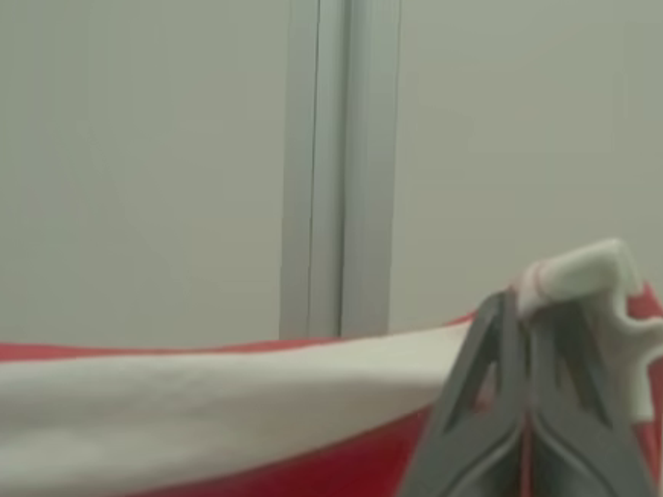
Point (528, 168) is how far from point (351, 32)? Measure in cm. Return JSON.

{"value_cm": 14.4}

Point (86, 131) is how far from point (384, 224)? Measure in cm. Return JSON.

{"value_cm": 21.2}

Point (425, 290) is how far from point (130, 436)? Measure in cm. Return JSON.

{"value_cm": 32.1}

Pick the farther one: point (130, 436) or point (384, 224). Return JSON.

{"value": "point (384, 224)"}

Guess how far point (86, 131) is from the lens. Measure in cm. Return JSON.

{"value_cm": 54.8}

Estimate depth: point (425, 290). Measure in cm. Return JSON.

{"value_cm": 46.8}

